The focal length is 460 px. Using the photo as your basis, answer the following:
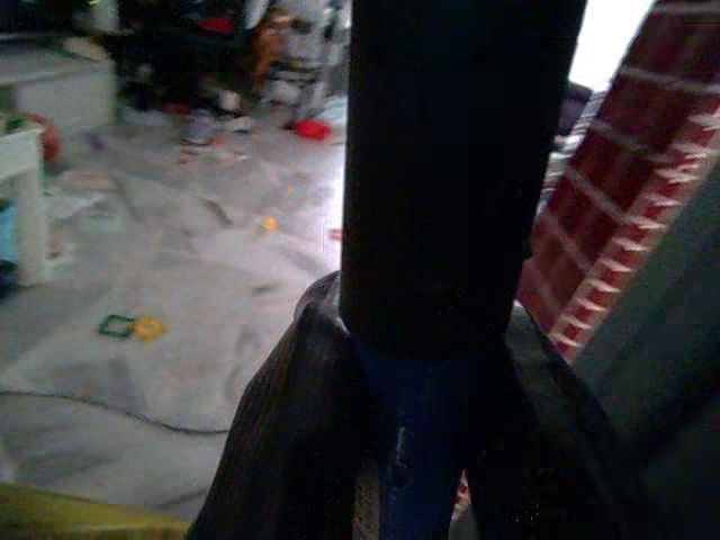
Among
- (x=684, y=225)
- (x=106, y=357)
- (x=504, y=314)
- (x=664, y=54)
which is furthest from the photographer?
(x=106, y=357)

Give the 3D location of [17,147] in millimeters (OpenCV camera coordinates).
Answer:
(-702, -243, 939)

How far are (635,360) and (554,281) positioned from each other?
0.323 ft

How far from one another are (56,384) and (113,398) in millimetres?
115

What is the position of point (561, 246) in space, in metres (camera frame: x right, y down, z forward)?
(0.193, -0.019, 0.438)

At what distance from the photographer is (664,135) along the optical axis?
34.0 cm

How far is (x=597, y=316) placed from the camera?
0.370 m

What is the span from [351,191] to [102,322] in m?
1.212

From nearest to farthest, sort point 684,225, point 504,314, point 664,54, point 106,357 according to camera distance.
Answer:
point 504,314 → point 684,225 → point 664,54 → point 106,357

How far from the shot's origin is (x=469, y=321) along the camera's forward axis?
0.061m

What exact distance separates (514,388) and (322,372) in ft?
0.085

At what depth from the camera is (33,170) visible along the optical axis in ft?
3.303

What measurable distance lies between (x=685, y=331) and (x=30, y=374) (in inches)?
43.31

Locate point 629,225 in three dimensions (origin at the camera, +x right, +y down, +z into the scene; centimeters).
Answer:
(20.8, -3.2, 35.2)

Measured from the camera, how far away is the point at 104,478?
0.820 meters

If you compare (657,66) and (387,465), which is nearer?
(387,465)

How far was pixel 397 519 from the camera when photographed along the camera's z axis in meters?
0.079

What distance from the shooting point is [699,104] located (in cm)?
31.4

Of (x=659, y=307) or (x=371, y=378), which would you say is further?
(x=659, y=307)

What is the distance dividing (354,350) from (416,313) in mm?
12

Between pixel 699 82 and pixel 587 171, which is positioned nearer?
pixel 699 82

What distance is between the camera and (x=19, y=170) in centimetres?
96.5

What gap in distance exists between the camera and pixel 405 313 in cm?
6.0
